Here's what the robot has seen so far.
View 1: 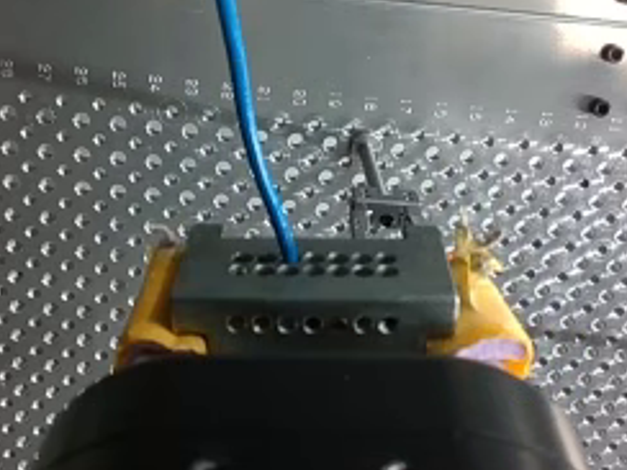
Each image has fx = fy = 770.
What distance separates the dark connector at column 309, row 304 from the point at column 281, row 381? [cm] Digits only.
3.0

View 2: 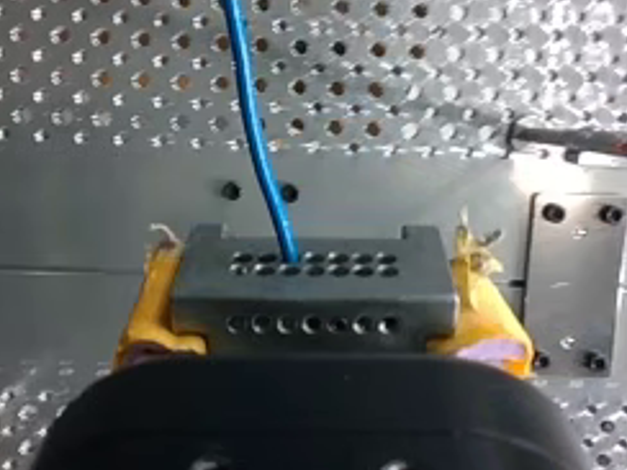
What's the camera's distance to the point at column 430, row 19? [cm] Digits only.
39.1

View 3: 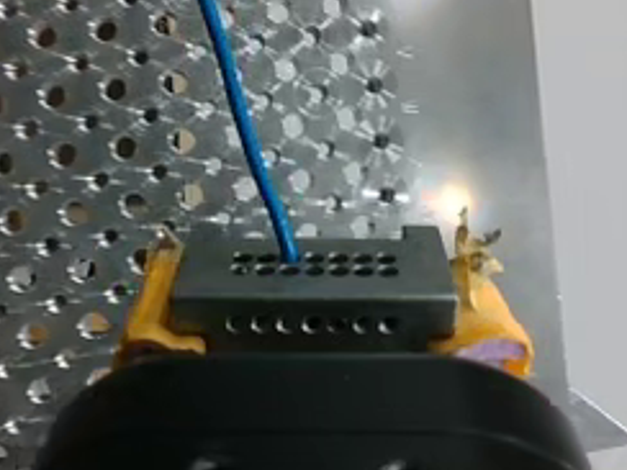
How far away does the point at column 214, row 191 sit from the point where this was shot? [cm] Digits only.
27.2

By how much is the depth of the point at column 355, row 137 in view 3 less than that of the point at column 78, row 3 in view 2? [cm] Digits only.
10.6

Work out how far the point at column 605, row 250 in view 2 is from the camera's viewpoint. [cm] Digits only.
41.0

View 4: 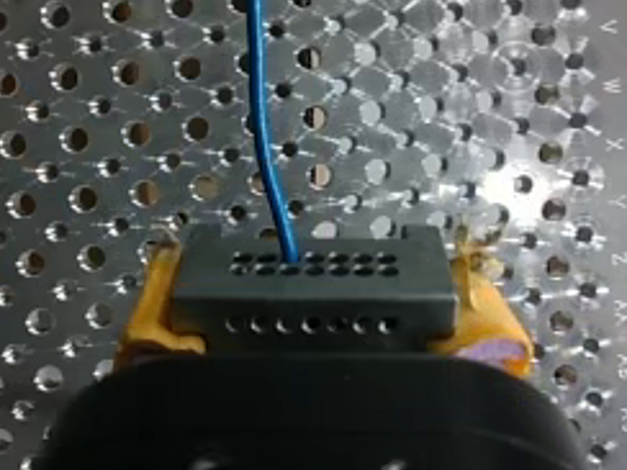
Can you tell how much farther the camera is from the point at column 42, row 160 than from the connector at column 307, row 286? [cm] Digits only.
14.3

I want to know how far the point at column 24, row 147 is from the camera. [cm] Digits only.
25.6

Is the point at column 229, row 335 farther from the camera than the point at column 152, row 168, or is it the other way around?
point at column 152, row 168

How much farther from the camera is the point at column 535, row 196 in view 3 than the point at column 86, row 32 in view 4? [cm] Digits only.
3.9

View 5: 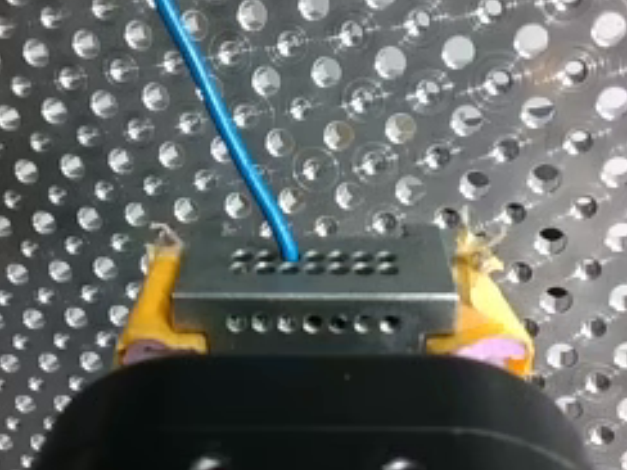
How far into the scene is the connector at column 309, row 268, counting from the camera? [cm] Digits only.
11.9

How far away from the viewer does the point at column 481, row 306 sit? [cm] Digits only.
11.9

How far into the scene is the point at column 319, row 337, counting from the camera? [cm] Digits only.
11.5

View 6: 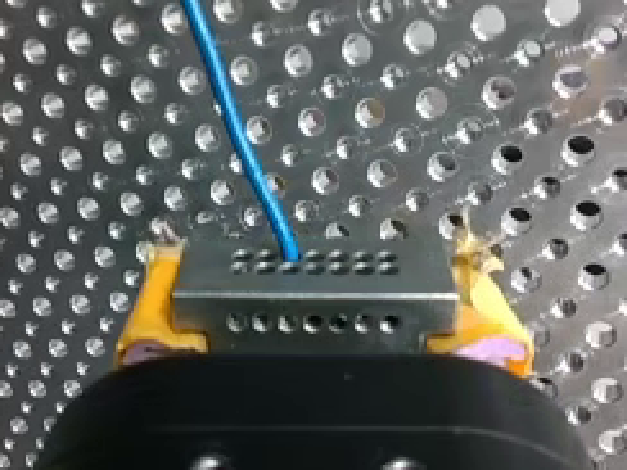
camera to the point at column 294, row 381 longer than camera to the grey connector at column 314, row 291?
nope

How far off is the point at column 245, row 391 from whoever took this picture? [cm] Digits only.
8.3

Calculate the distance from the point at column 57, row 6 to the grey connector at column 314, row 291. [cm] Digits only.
19.9

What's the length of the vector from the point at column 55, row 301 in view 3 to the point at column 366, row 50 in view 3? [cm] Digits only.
14.1

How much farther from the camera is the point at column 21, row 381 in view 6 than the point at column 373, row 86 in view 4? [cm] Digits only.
9.0

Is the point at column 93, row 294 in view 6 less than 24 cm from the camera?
nope

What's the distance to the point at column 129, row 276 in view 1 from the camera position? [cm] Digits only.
46.9

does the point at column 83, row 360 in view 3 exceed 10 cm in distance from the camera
yep

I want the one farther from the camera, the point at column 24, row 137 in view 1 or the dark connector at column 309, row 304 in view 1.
point at column 24, row 137 in view 1

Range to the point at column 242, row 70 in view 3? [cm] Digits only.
26.9

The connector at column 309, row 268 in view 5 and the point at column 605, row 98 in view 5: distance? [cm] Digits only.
13.3

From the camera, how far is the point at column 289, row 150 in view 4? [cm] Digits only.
26.3

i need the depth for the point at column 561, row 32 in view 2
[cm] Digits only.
39.4

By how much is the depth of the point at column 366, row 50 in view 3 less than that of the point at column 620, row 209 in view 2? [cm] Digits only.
12.9

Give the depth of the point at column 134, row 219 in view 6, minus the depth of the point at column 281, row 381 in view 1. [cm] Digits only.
20.8

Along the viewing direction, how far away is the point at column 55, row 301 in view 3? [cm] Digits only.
26.8

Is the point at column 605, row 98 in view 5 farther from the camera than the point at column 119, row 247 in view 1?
nope

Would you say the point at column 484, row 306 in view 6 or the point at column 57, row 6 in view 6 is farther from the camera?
point at column 57, row 6 in view 6

